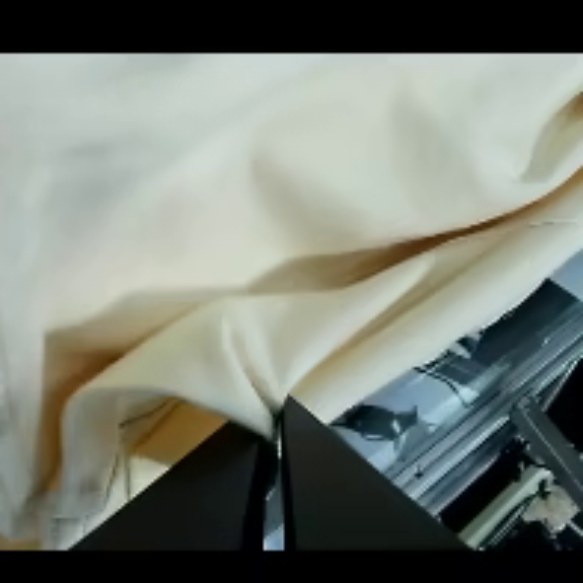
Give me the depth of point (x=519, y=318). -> 57.6 cm
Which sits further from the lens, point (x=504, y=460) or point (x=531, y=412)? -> point (x=504, y=460)
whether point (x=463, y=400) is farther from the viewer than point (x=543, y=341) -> nope
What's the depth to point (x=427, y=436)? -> 56.4 cm
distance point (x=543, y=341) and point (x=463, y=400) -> 14.3 cm
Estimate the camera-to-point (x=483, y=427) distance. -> 63.5 cm
